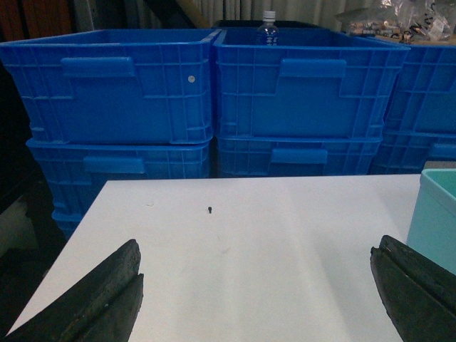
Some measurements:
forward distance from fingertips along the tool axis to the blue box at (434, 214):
158 millimeters.
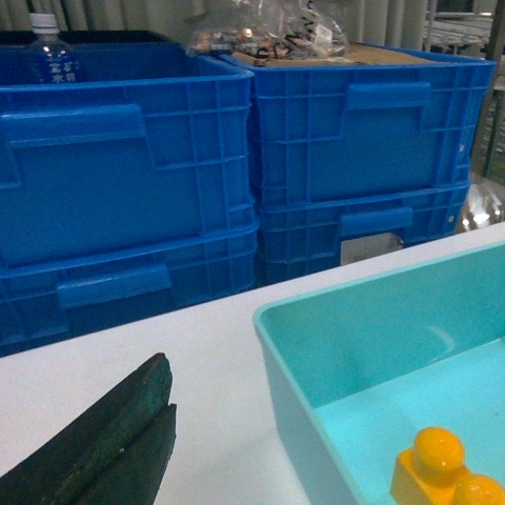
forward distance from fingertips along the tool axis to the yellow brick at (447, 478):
50 millimeters.
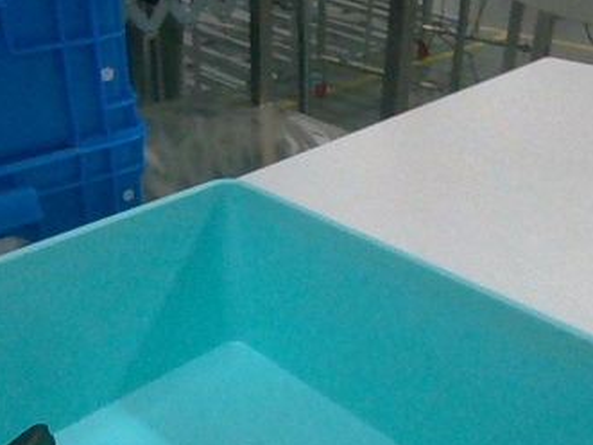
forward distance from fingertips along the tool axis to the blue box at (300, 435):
191 millimeters.
